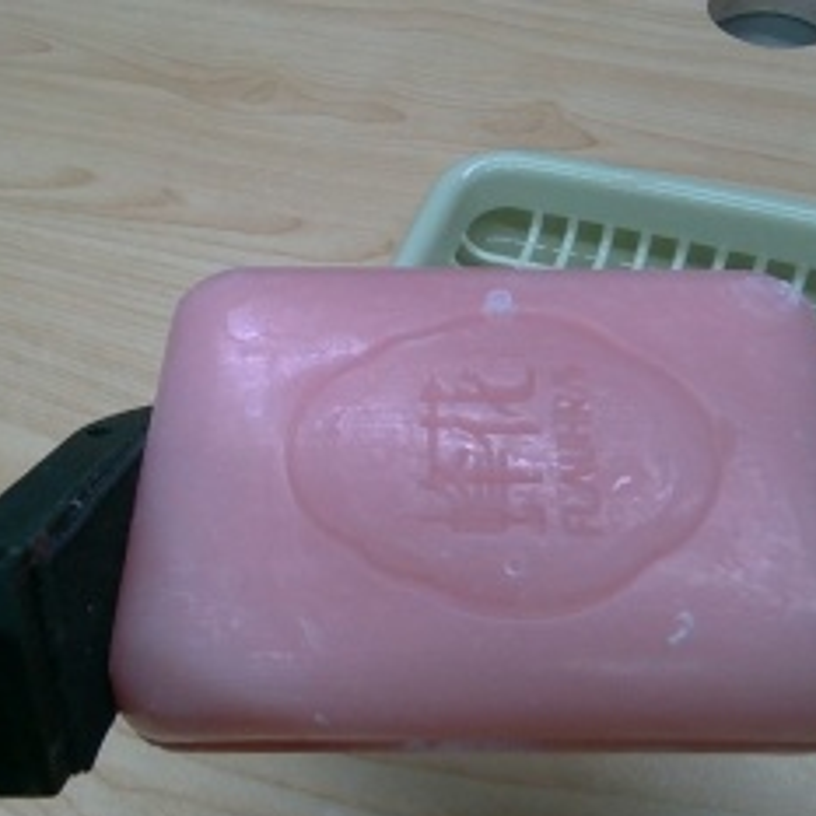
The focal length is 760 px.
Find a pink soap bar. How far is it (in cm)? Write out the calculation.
Position in the image: (506, 530)
Endpoints: (507, 274), (507, 744)
Span in the image = 744 − 274 = 470 px
Real span ≈ 4.7 cm
Depth = focal length × real span ÷ span in the image = 760 × 4.7 ÷ 470 = 7.6 cm
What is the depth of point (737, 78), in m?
0.26
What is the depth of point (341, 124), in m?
0.27
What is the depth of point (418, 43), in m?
0.29
